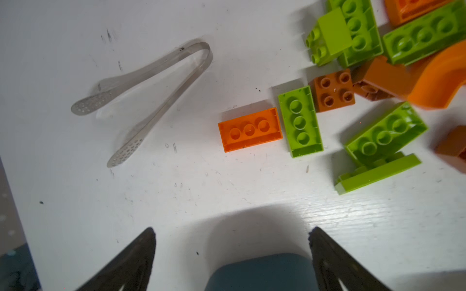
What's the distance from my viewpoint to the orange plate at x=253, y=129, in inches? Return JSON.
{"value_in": 7.0}

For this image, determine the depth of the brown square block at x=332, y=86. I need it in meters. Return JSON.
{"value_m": 0.155}

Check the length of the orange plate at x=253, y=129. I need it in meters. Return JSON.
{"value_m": 0.065}

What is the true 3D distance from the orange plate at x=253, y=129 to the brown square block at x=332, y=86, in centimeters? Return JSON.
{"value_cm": 8.4}

